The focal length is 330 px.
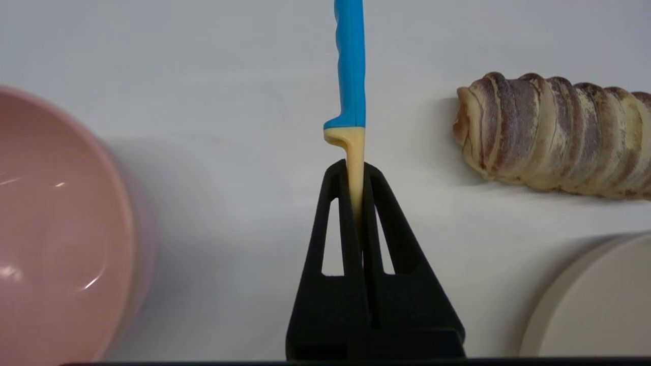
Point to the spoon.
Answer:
(351,77)

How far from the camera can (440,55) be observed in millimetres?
238

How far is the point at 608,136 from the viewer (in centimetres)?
18.9

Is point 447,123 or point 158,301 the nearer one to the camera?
point 158,301

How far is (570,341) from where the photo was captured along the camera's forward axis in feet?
0.660

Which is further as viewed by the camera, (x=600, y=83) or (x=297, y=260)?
(x=600, y=83)

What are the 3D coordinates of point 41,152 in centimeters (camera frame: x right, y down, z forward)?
(-15.6, -1.9, 17.6)

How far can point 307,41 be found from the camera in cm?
23.3

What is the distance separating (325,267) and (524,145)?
140 mm

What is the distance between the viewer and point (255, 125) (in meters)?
0.220

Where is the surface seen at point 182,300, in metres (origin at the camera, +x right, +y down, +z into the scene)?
(-0.091, 0.069, 0.200)

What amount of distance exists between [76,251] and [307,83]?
0.578 ft

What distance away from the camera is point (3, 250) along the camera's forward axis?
0.183m

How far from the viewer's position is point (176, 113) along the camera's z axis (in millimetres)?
218

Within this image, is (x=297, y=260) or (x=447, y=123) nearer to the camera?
(x=297, y=260)

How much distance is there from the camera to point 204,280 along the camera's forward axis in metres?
0.203

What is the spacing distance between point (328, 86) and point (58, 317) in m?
0.212

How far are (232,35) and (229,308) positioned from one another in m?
0.184
